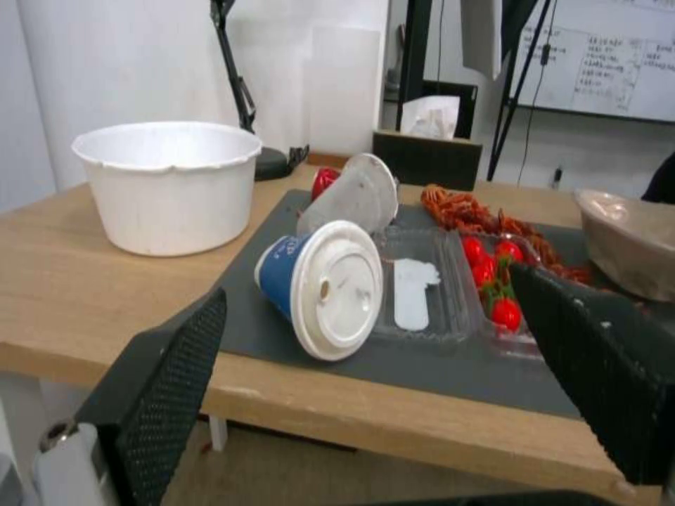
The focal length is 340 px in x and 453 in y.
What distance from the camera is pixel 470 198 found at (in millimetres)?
552

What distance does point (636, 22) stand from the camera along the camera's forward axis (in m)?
2.07

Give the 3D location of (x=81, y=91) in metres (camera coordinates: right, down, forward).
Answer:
(-0.666, -0.323, 0.895)

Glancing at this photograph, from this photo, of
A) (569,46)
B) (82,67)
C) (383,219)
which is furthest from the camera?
(569,46)

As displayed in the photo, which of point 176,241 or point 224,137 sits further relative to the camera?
point 224,137

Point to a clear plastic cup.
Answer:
(355, 197)

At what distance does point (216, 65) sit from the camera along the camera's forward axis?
2.710 feet

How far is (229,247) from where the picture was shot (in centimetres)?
44.8

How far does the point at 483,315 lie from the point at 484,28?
3.887 feet

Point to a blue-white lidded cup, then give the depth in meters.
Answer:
(320, 284), 0.255 meters

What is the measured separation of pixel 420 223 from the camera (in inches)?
21.85

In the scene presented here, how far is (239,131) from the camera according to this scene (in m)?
0.53

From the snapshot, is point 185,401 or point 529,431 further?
point 529,431

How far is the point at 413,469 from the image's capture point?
1.14 metres

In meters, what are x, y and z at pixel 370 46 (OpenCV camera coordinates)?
(0.074, -0.330, 0.721)

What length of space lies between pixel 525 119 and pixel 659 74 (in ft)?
2.44

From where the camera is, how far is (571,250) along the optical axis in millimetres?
511

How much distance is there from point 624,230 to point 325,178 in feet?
1.26

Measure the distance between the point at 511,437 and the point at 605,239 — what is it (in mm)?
291
